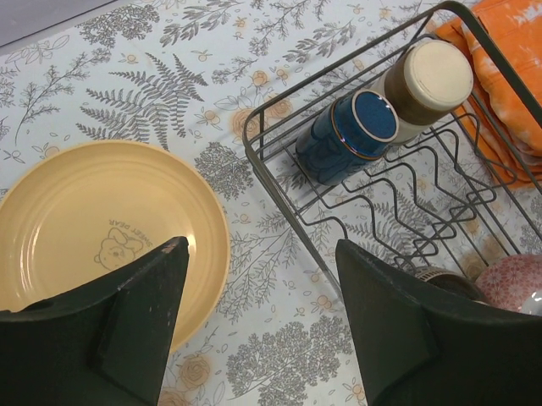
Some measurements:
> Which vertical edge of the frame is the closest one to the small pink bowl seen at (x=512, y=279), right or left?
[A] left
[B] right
[B] right
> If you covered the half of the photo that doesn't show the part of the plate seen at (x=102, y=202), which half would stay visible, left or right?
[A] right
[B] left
[B] left
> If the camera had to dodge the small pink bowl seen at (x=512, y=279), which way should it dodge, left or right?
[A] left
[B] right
[A] left
